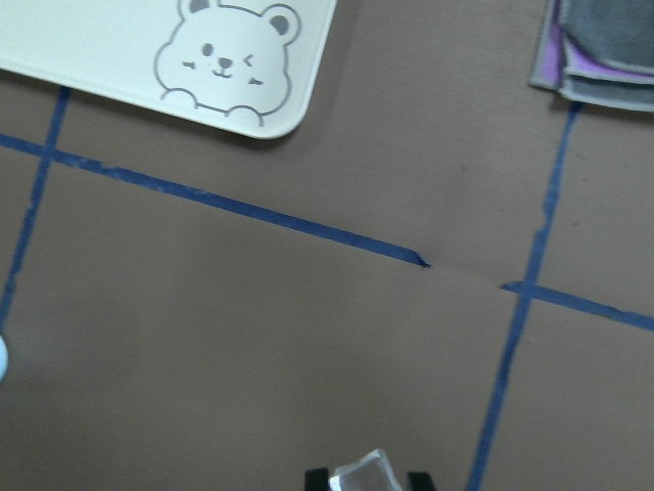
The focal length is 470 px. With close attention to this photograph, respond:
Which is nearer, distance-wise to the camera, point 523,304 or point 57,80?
point 523,304

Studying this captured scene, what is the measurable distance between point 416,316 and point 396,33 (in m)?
0.221

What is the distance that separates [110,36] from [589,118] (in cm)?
38.3

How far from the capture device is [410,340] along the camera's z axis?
0.360 meters

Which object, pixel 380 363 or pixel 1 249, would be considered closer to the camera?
pixel 380 363

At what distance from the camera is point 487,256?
358mm

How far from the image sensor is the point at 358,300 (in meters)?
0.364

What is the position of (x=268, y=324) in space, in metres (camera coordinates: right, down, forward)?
(-0.047, 0.063, 0.369)

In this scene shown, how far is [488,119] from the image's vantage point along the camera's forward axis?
0.361 meters

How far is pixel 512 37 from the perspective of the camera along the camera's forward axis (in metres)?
0.363

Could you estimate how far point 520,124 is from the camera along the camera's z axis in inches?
14.15

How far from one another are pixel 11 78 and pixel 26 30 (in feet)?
0.137

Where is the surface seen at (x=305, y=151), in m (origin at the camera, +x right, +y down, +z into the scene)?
(-0.018, -0.072, 0.371)

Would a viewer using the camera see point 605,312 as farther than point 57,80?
No

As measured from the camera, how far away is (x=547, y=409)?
1.148 ft

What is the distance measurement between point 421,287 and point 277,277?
0.112 m

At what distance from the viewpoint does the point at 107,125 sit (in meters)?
0.384

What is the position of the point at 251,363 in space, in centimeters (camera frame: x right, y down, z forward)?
(-6.0, 9.3, 36.9)

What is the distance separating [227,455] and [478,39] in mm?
376

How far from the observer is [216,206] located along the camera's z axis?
1.234 feet

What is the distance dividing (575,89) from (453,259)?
0.154 metres
